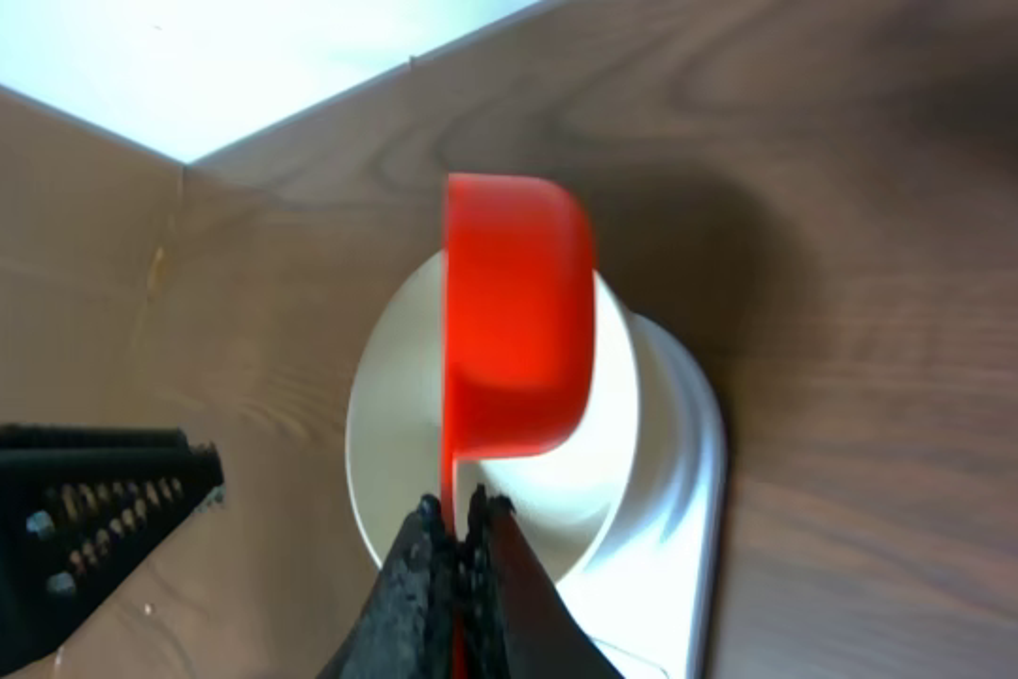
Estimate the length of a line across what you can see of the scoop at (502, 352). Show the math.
True size ≈ 2.4 cm
Edges: (446, 352), (593, 353)
Apparent size = sqrt((593 - 446)^2 + (353 - 352)^2) = 147 px
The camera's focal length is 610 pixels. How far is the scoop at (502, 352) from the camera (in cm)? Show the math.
Depth = focal length * true size / apparent size = 610 * 2.4 / 147 = 10.0 cm
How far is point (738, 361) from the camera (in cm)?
29.0
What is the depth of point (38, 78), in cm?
74.7
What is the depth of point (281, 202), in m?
0.678
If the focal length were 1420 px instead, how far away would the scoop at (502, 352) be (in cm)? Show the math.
Depth = focal length * true size / apparent size = 1420 * 2.4 / 147 = 23.2 cm
